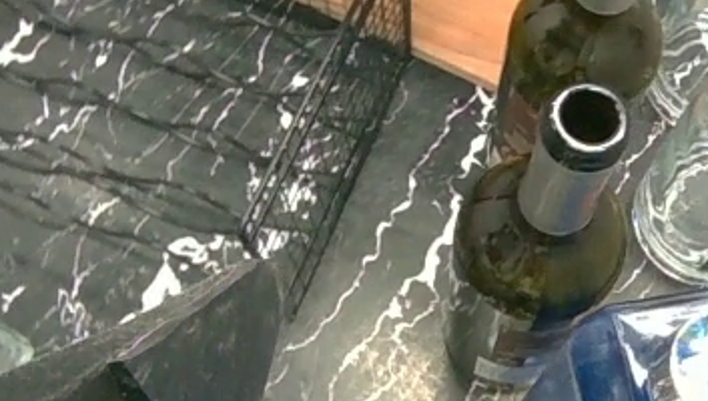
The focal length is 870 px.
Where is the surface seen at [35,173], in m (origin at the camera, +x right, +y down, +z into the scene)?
(-0.194, -0.018, 0.592)

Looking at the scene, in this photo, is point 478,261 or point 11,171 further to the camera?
point 11,171

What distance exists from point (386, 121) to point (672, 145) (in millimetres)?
200

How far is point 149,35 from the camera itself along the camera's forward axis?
24.58 inches

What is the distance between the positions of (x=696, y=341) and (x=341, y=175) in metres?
0.376

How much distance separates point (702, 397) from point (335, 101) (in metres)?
0.417

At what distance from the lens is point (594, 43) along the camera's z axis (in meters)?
0.371

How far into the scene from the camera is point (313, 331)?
21.32 inches

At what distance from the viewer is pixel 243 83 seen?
60.6 centimetres

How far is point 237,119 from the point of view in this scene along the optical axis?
1.956 ft

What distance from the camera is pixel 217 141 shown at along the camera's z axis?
0.591 meters

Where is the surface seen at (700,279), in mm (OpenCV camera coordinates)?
(219, 51, 524)

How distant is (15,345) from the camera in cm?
53.5

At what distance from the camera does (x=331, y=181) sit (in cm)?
57.6

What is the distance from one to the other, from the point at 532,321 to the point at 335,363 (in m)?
0.196

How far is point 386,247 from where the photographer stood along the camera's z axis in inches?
21.92

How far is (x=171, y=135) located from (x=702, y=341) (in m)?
0.438

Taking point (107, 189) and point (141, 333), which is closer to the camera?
point (141, 333)

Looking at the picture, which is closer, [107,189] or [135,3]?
[107,189]

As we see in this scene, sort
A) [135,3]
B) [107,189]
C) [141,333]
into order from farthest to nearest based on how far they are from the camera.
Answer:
[135,3] > [107,189] > [141,333]

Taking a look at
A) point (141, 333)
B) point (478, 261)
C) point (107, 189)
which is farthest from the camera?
point (107, 189)

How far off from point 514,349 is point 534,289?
0.227 feet

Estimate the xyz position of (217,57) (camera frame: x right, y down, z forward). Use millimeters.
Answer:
(-89, -98, 615)
